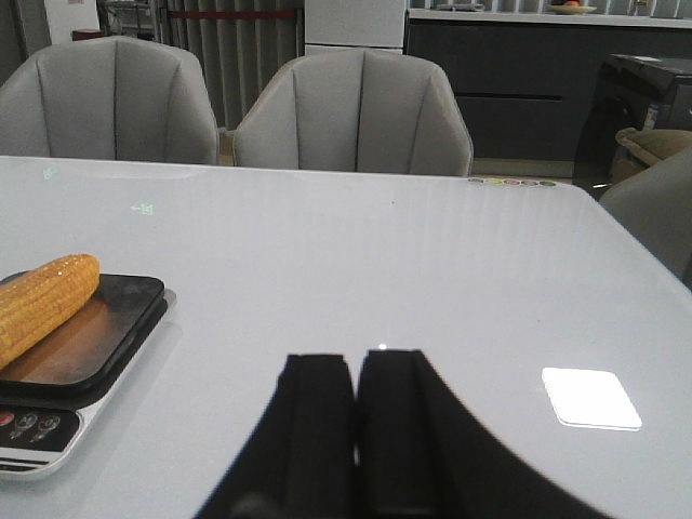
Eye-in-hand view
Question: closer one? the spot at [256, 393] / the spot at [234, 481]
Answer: The spot at [234, 481]

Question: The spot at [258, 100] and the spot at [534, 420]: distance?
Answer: 0.912 m

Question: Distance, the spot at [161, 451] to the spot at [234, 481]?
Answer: 0.296 m

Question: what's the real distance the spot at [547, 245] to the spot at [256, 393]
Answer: 0.408 m

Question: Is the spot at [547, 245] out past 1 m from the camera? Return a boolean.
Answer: False

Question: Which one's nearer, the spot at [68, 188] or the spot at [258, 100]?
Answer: The spot at [68, 188]

